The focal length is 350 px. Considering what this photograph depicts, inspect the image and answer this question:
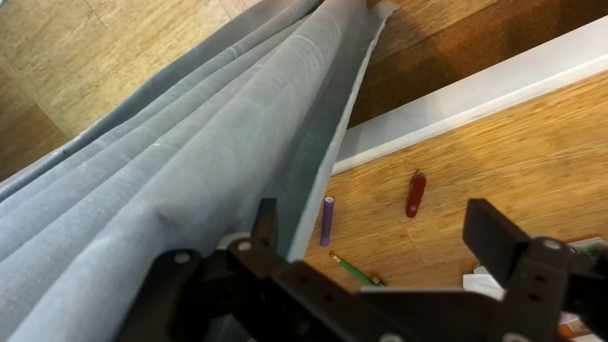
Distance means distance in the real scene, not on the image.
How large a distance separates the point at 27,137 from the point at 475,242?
207.8cm

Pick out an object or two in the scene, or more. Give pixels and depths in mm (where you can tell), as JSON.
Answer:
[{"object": "purple marker", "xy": [326, 220], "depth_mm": 679}, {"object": "red pocket knife", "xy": [416, 194], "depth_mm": 606}, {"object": "grey curtain", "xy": [213, 157]}, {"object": "green pencil", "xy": [352, 269], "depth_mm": 750}]

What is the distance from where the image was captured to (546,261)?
0.106 meters

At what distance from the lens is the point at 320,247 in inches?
28.96

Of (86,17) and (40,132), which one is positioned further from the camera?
(40,132)

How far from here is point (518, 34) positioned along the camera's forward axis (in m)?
1.099

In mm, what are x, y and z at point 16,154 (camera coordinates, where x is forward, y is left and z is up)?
(1745, 1449, 98)

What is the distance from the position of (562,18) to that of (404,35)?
45.9cm

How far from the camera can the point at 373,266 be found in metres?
0.737

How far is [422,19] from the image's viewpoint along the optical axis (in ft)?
3.691

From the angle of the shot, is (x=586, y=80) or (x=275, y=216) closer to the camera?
(x=275, y=216)

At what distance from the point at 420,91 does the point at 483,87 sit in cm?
71.4

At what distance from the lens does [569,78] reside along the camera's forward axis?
475 mm

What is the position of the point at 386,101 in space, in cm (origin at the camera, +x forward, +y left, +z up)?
(128.9, -29.7, 26.7)

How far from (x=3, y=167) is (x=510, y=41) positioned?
2.369 m

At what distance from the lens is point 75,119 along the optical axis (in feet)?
5.094

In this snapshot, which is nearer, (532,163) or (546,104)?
(546,104)

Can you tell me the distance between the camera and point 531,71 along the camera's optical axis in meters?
0.520
